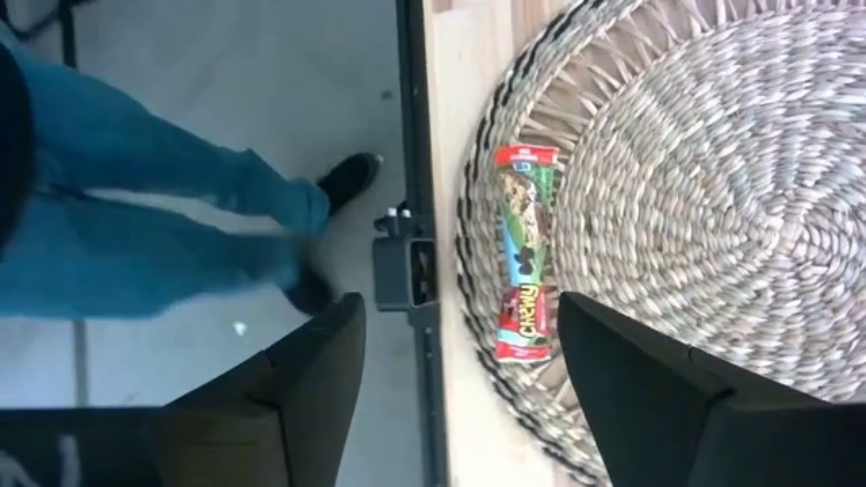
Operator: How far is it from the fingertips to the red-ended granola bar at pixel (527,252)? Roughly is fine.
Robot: 6 inches
